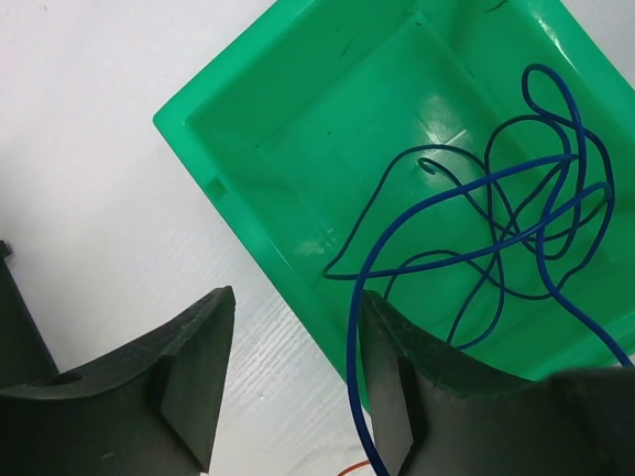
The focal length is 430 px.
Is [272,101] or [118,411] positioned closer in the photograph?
[118,411]

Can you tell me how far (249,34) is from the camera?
0.142m

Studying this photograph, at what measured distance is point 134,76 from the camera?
23.6 centimetres

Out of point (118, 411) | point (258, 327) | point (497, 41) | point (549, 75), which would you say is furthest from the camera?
point (258, 327)

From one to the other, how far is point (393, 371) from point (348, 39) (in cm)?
14.2

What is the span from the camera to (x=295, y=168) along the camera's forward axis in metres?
0.218

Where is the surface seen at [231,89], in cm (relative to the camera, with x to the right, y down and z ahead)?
(-3.0, -5.1, 14.9)

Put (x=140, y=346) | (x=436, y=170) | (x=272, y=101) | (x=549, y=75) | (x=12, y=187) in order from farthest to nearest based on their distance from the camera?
(x=12, y=187) → (x=436, y=170) → (x=272, y=101) → (x=549, y=75) → (x=140, y=346)

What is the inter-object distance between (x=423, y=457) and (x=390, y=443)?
0.026 meters

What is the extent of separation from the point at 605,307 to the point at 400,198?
96mm

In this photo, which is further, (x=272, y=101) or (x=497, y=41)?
(x=272, y=101)

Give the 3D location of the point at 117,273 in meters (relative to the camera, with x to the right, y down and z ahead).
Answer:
(-0.117, 0.021, 0.248)

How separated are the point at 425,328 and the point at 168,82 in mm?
186

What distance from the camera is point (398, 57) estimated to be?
0.204 meters

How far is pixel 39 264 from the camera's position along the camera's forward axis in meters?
0.259

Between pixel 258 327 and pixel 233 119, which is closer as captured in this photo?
pixel 233 119

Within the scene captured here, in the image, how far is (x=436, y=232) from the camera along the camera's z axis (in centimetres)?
20.7

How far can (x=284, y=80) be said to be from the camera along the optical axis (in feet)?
0.561

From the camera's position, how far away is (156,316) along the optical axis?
24.4cm

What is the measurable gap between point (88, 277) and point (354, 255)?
160 millimetres

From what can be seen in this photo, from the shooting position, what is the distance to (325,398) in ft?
0.743

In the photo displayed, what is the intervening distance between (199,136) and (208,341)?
0.075 meters

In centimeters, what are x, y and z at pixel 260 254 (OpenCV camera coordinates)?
(-2.0, 0.6, 14.7)
